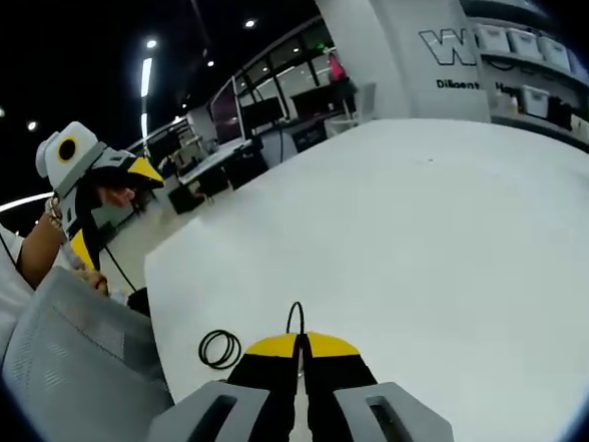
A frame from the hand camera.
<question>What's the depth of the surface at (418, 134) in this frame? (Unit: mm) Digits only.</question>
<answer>562</answer>
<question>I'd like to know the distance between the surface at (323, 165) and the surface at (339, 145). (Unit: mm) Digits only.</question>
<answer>186</answer>
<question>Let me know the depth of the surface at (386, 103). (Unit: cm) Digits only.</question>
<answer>167</answer>
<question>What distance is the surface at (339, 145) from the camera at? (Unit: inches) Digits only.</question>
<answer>27</answer>
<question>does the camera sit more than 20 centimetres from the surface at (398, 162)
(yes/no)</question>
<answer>yes</answer>
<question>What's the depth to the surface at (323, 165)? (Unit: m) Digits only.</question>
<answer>0.54</answer>
